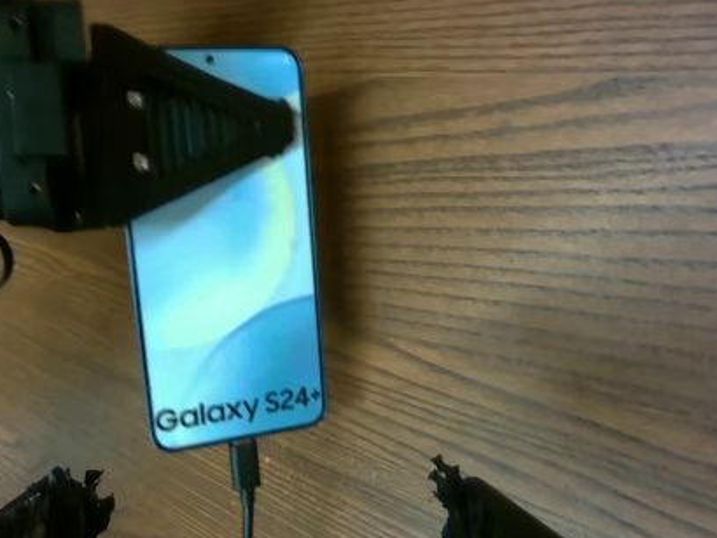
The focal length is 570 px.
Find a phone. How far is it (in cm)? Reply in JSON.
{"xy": [221, 245], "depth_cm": 22.3}
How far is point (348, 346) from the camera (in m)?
0.279
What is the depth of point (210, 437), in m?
0.231
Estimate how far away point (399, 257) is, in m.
0.263
